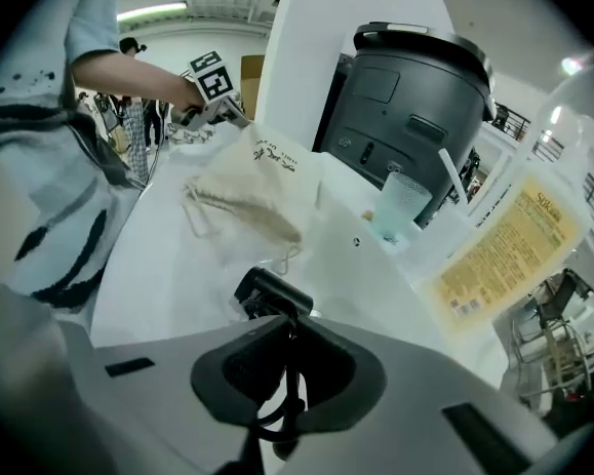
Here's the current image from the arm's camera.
Along the camera's viewing axis, the spot at 274,119 is 0.51m out.
Taking depth into account, the spot at 433,307 and the spot at 364,193 are 0.27m apart.
Depth comparison of the spot at 427,220 and the spot at 436,289: the farther is the spot at 427,220.
Straight-line distance, the spot at 274,119 to the spot at 427,220: 0.71m.
The segment joining the spot at 436,289 and the spot at 351,115 has a length of 0.64m.
The spot at 351,115 appears at a camera distance of 0.50m.
The spot at 364,193 lies at roughly 0.34m from the camera.
The camera depth at the spot at 433,307 is 0.16m.
